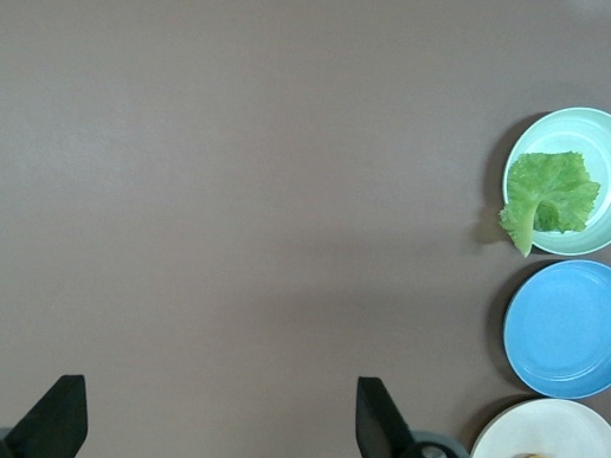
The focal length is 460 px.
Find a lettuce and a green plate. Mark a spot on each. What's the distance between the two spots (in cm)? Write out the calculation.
Lettuce: pixel (551, 191), depth ≈ 61.7 cm
Green plate: pixel (602, 136), depth ≈ 62.2 cm
Gap in the image plane ≈ 10.5 cm
Depth gap = 62.2 - 61.7 = 0.5 cm
Total distance = √(gap in the image plane² + depth gap²) = √(10.5² + 0.5²) = 10.5 cm
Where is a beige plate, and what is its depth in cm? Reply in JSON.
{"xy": [566, 427], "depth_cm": 66.2}
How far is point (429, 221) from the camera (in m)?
0.63
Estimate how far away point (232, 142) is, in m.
0.61
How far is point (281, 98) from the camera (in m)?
0.61
